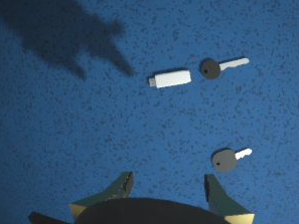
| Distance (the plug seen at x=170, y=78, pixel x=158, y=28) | 5 centimetres |
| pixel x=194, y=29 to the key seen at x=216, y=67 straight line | 5 centimetres |
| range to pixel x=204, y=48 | 18 centimetres |
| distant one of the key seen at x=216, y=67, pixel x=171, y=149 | Pixel x=171, y=149 |
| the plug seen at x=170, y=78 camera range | 19 centimetres |
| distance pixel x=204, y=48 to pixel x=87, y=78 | 13 centimetres |
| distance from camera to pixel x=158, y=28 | 18 centimetres |
